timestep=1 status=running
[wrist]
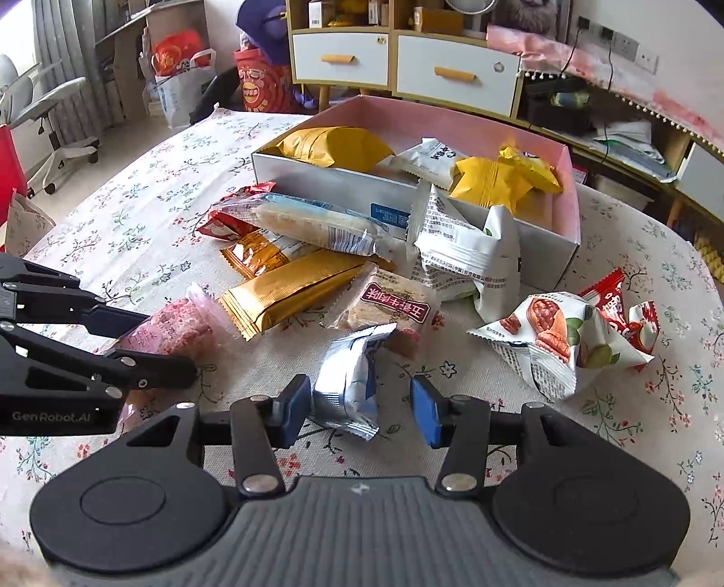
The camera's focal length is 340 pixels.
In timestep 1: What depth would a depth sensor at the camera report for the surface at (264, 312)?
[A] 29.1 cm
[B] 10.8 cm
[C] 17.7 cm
[C]
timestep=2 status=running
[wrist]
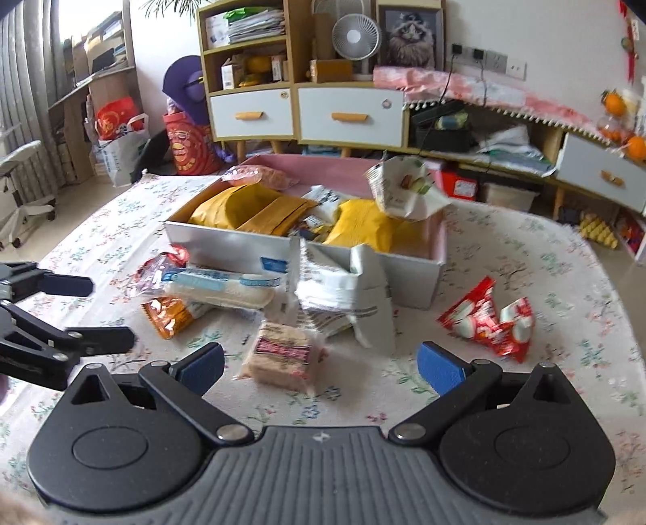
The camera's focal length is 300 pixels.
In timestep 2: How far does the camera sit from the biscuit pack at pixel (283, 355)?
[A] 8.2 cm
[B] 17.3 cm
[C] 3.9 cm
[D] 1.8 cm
[B]
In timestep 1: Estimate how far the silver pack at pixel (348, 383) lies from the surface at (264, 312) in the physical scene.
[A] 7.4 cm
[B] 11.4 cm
[A]
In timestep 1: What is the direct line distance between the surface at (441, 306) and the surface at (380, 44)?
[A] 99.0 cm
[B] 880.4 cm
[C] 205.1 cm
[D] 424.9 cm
[A]
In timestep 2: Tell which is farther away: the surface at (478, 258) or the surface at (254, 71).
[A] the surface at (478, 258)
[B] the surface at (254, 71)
[B]
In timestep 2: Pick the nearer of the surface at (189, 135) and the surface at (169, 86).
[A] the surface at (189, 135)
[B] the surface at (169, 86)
[B]
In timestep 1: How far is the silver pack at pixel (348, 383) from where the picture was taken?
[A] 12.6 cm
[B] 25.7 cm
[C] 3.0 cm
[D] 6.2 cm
[A]
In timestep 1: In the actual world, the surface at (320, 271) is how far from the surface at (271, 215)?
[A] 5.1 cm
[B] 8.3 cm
[A]
